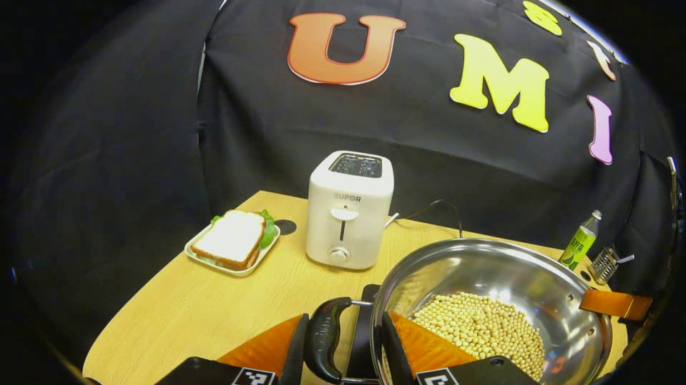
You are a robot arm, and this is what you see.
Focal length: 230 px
estimated depth of the pot @ (505, 274) (centimeters) = 20.0
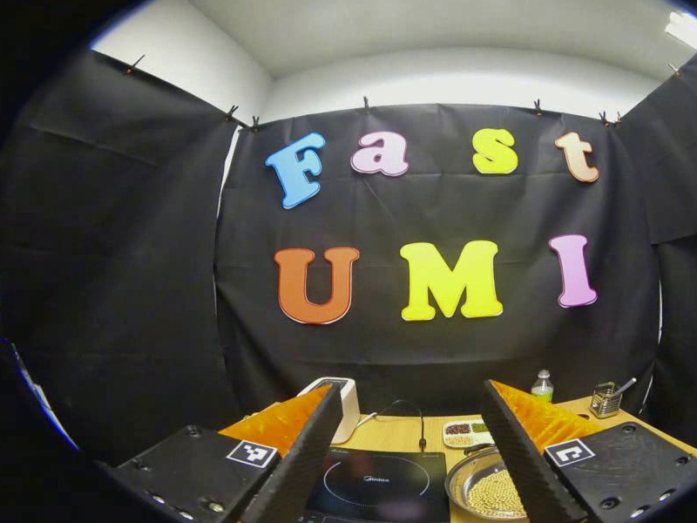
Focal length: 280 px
estimated depth of pixel (256, 262) (centimeters) = 102.0
